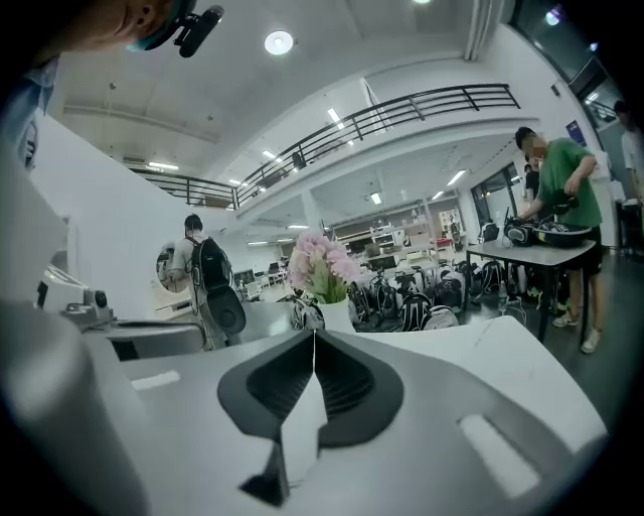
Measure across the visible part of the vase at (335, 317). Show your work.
Real span ≈ 4.5 cm
Edges: (325, 320), (349, 315)
Span in the image = √((349 - 325)² + (320 - 315)²) = 25 px
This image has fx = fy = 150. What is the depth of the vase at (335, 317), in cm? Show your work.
Distance from the camera = focal length · real span / span in the image = 150 · 4.5 / 25 = 27.0 cm
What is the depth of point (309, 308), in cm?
180.0
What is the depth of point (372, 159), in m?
2.330
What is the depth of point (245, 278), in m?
5.239
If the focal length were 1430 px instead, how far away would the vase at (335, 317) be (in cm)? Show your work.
Distance from the camera = focal length · real span / span in the image = 1430 · 4.5 / 25 = 257.4 cm
